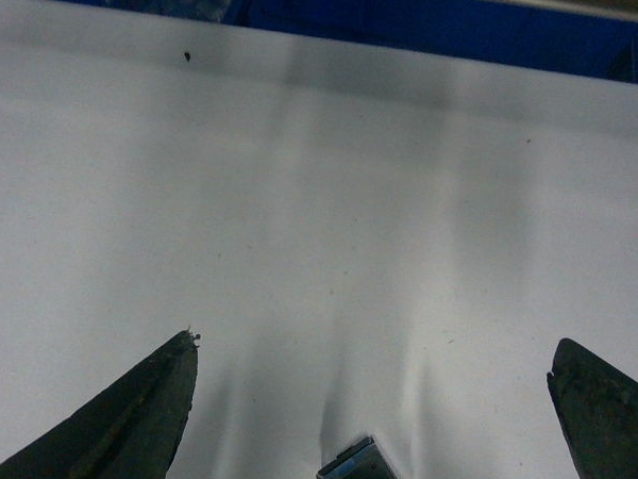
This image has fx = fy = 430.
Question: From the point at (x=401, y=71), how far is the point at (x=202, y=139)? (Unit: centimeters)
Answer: 12.1 centimeters

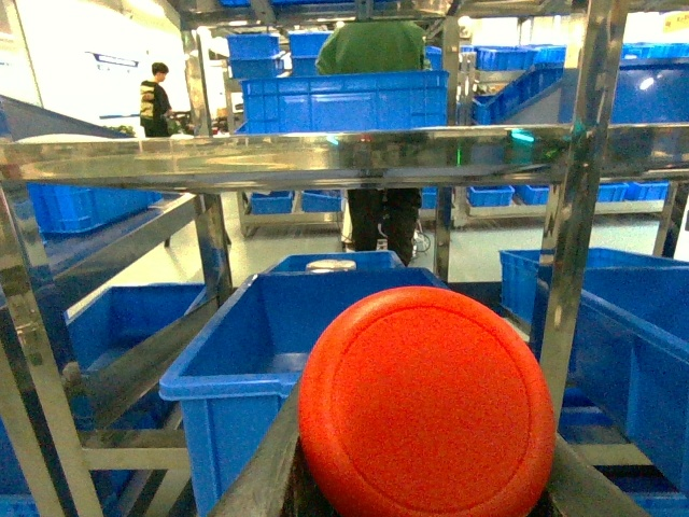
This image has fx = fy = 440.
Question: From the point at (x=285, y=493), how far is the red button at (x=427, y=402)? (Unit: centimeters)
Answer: 2.4 centimeters

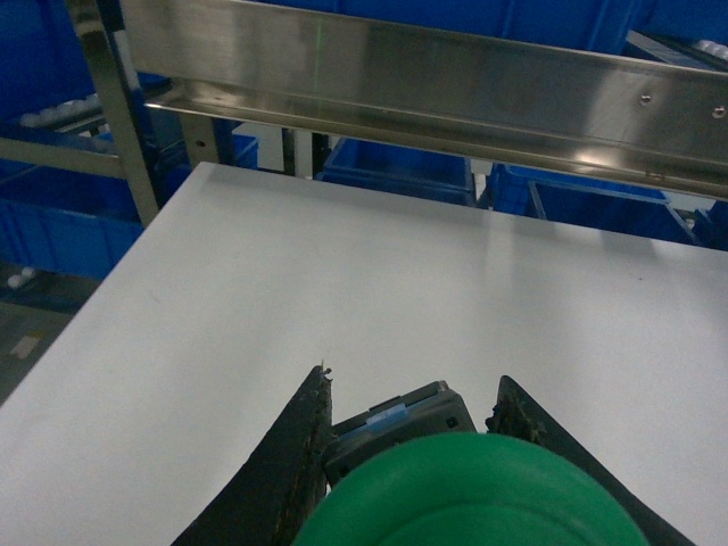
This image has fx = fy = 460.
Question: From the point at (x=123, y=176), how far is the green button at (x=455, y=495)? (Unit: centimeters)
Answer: 71.5 centimeters

